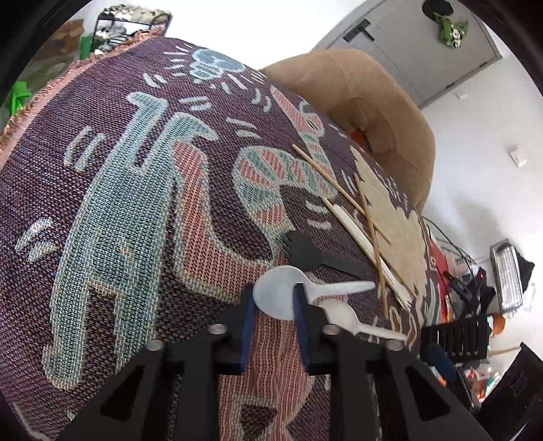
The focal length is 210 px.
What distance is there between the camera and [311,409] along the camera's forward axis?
0.115 m

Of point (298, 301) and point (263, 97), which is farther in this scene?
point (263, 97)

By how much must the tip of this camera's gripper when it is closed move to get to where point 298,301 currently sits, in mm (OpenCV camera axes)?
(13, -1, -28)

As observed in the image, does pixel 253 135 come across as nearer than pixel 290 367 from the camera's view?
No

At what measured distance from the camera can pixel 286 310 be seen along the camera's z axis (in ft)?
0.394

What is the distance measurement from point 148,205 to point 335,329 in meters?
0.118

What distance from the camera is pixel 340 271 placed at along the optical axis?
179 millimetres

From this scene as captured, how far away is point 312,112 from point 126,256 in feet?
1.019

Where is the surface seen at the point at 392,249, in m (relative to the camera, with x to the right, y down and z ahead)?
(0.168, 0.018, 0.260)

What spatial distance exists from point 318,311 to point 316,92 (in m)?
0.473

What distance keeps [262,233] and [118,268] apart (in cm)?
9.7

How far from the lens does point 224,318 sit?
8.6cm

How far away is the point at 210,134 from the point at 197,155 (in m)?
0.029

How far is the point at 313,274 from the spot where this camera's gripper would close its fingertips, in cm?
4.3

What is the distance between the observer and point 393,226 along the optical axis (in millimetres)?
290

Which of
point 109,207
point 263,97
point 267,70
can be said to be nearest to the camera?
point 109,207

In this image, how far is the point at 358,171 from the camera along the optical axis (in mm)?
282

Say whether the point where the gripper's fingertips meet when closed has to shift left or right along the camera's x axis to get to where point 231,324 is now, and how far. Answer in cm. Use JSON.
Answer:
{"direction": "left", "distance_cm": 1.7}

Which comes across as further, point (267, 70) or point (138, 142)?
point (267, 70)

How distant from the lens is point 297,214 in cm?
17.4

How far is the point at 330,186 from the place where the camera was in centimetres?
21.9

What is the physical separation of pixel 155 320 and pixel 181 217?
6.1cm

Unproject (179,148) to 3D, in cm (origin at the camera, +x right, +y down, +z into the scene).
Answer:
(-6.8, -6.3, 13.1)

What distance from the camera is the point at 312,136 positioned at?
24.2cm

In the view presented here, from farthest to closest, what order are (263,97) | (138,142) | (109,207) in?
(263,97)
(138,142)
(109,207)

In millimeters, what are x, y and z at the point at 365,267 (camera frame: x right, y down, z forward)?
(98, 33, 206)

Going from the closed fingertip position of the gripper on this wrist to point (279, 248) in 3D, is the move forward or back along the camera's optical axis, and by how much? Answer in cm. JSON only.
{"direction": "forward", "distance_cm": 2.0}
